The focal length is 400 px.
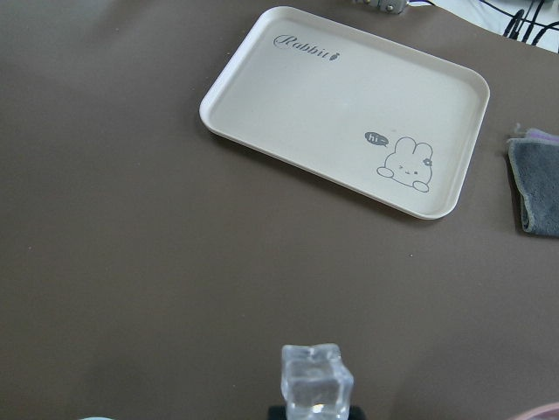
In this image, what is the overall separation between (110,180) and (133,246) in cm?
8.4

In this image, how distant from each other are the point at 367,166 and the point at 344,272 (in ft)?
0.42

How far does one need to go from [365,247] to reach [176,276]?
0.635 ft

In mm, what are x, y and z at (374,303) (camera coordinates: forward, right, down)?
(395, 91, 92)

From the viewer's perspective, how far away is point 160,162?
455 millimetres

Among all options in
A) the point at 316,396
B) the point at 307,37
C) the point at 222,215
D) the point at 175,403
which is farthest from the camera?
the point at 307,37

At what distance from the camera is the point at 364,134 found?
1.558 feet

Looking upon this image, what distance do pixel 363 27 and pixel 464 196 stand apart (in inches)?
10.59

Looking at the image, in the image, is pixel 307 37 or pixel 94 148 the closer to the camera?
pixel 94 148

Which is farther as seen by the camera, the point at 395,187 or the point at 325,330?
the point at 395,187

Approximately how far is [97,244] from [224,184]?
14.4cm

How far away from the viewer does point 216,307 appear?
389mm

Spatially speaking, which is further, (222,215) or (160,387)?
(222,215)

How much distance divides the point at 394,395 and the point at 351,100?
1.079ft

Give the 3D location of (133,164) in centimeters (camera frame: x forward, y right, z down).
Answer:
(45.4, -16.5, -5.0)

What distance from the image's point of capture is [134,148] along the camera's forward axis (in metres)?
0.46

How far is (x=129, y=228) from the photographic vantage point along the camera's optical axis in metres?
0.42

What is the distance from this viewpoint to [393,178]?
1.477 ft

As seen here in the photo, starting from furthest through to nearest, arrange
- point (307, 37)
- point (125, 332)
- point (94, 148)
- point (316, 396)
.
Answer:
point (307, 37), point (94, 148), point (125, 332), point (316, 396)

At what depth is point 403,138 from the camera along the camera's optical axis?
473mm

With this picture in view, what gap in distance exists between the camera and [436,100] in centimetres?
49.7

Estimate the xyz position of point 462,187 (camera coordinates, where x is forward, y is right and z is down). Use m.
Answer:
(0.449, 0.202, -0.023)

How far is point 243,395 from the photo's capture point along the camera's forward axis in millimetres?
358
